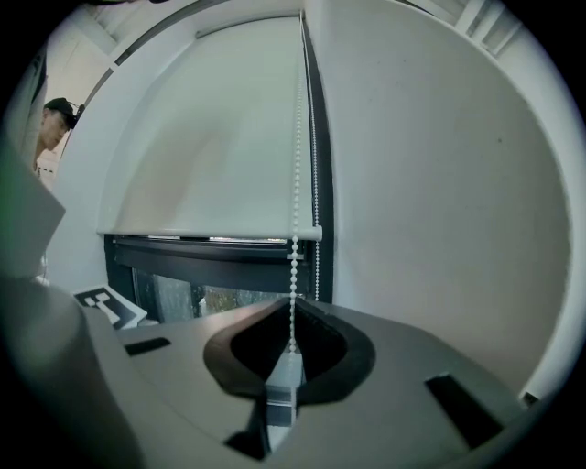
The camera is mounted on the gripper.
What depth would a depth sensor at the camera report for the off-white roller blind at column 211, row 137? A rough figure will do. 9 in
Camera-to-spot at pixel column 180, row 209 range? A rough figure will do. 8 in
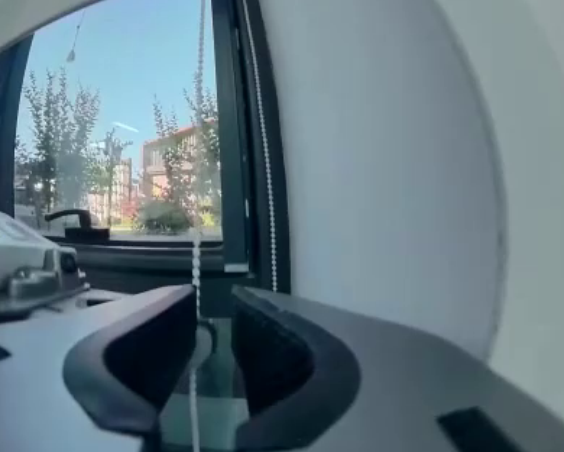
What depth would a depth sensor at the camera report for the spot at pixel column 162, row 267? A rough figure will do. 11 in
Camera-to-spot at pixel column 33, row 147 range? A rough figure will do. 11 in
